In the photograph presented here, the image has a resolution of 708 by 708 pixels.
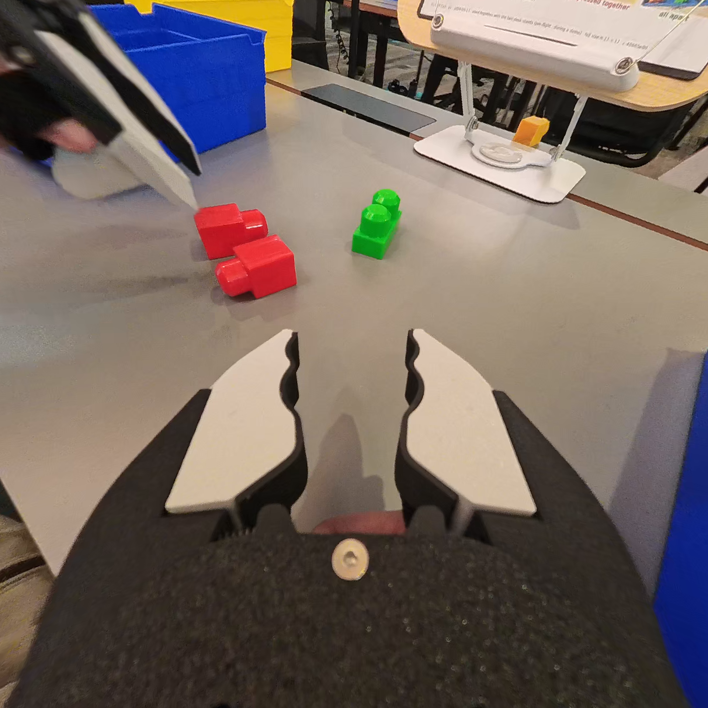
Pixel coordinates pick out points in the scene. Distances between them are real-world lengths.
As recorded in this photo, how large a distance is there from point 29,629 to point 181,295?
220mm

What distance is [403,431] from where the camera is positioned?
0.255 ft

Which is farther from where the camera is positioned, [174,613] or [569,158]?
[569,158]

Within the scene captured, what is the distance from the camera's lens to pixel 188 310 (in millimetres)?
233

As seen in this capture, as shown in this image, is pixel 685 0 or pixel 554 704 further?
pixel 685 0

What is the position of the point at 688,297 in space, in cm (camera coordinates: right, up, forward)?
(32.6, 5.5, 29.0)

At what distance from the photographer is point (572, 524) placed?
0.058 metres

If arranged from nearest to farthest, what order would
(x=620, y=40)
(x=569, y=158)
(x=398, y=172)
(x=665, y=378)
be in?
(x=665, y=378) < (x=620, y=40) < (x=398, y=172) < (x=569, y=158)

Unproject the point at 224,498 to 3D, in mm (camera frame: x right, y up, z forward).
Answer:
(-27, -30, 62)

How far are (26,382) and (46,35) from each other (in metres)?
0.184

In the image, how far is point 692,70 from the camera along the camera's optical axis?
0.254 m

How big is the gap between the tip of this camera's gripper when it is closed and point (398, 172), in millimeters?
357

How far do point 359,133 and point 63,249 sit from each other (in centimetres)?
42.7

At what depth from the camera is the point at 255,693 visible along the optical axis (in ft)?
0.121

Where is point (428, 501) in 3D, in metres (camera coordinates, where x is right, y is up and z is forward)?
(0.017, -0.034, 0.069)

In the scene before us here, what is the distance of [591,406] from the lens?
209 mm

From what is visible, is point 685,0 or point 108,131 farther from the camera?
point 685,0

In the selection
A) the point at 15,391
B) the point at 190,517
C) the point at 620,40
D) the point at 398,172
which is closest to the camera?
the point at 190,517

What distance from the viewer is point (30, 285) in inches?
9.26

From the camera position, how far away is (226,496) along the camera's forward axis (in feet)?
0.205

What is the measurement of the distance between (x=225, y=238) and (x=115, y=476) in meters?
0.195

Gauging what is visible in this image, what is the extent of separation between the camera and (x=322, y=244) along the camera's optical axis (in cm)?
29.6

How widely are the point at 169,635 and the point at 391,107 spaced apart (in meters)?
0.727

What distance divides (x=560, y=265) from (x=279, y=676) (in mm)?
373

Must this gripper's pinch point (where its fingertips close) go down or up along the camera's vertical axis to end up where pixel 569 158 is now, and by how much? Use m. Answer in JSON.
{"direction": "up", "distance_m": 0.309}

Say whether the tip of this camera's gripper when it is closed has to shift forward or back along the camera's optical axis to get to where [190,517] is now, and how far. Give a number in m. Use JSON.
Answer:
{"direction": "back", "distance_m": 0.085}

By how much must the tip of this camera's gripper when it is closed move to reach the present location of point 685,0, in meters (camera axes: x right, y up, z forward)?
(0.276, 0.284, 0.103)
